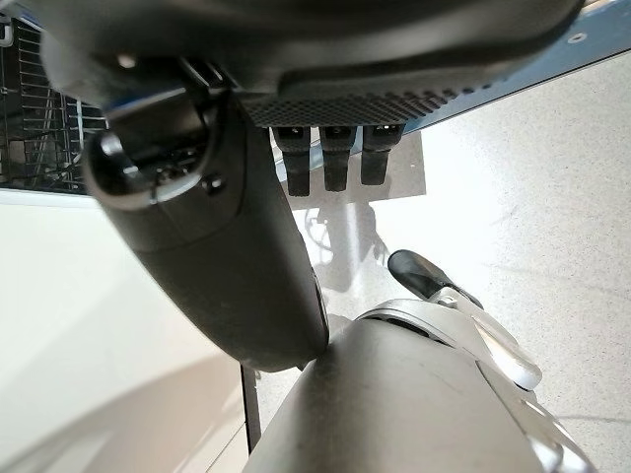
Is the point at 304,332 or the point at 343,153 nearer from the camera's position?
the point at 304,332

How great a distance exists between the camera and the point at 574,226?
581 mm

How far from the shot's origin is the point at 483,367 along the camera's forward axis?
14.1 cm

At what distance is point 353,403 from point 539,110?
2.384 feet

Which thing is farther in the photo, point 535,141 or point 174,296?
point 535,141

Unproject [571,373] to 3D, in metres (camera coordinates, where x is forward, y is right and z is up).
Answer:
(0.600, 0.519, -0.257)

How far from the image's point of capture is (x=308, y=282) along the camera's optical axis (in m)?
0.081

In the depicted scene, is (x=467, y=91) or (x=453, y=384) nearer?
(x=467, y=91)

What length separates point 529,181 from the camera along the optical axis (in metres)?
0.593

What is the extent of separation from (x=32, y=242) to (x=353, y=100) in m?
0.373

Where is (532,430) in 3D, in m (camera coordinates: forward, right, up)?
(0.103, 0.076, -0.064)

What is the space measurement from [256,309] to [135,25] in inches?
2.16

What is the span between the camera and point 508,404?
0.111 metres

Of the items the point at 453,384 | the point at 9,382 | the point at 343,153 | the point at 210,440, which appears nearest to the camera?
the point at 453,384

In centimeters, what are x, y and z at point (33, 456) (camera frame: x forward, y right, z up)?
(27.2, -26.6, -19.8)

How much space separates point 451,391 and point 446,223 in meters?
0.591

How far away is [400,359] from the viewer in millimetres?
105

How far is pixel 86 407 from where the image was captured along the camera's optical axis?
1.088ft

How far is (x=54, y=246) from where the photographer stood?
1.039ft

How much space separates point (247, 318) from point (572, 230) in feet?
2.401

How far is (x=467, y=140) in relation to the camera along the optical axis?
2.008 feet

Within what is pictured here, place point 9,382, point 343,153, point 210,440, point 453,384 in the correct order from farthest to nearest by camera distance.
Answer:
1. point 210,440
2. point 9,382
3. point 343,153
4. point 453,384

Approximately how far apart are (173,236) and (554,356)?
0.785 metres
